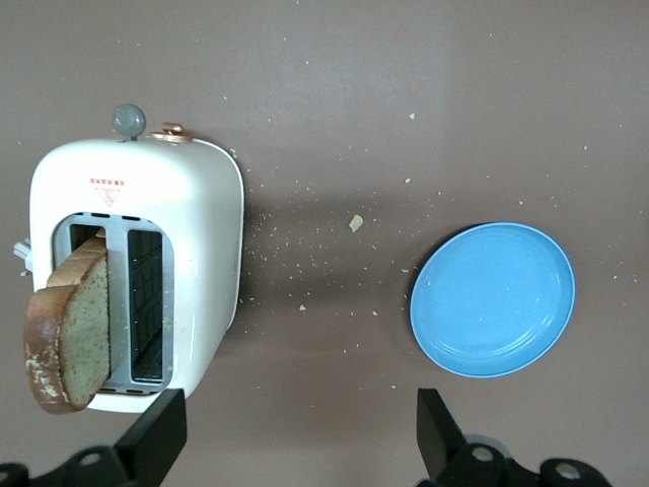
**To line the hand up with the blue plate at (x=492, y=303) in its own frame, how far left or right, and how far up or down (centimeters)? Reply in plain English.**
It's 21.3 cm to the right and 3.5 cm down.

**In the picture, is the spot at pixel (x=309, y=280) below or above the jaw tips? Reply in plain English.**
In the picture, the spot at pixel (x=309, y=280) is above the jaw tips.

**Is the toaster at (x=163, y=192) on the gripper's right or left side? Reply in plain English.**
My answer: left.

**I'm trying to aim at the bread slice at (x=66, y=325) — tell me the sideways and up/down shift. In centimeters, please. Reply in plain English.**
15.5 cm to the left and 0.6 cm up.

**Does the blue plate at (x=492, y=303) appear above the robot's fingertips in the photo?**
Yes.

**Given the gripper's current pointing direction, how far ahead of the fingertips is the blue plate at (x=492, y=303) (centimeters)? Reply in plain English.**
About 31.7 cm, forward only.

